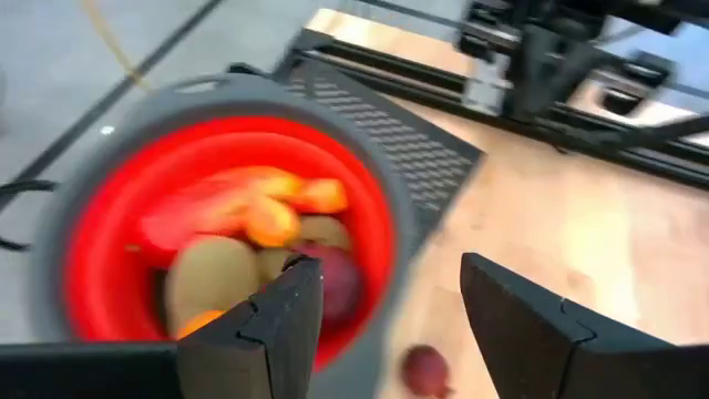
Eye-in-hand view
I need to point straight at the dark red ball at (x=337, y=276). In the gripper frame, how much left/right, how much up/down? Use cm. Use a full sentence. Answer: In the gripper's own frame, pointing the fingers straight at the dark red ball at (x=337, y=276) calls for a shift of 2.0 cm to the left and 4.1 cm down.
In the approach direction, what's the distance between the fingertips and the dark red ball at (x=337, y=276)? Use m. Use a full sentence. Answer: The approach-axis offset between the TCP and the dark red ball at (x=337, y=276) is 0.061 m.
